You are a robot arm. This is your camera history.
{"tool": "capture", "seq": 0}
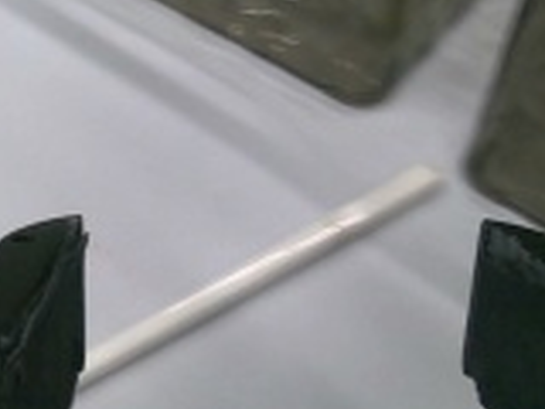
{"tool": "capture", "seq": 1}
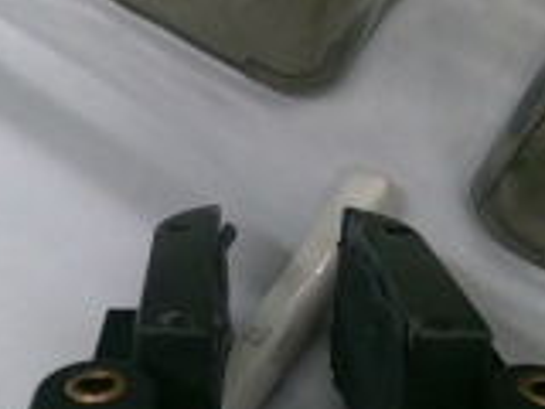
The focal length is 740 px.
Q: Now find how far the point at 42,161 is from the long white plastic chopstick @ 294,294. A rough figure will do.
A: 5 centimetres
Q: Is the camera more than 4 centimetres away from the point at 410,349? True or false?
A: true
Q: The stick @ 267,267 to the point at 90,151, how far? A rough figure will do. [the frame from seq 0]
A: 6 centimetres
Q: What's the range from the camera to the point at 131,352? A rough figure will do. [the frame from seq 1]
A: 8 centimetres
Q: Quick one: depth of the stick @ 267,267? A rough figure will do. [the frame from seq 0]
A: 18 centimetres
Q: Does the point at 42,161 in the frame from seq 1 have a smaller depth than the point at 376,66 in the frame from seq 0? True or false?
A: true
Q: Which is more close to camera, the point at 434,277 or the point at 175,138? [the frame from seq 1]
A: the point at 434,277
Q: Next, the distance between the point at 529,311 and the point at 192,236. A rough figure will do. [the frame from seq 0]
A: 11 centimetres
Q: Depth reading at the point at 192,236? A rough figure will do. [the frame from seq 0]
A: 19 centimetres
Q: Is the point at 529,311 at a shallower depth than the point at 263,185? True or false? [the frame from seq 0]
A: true
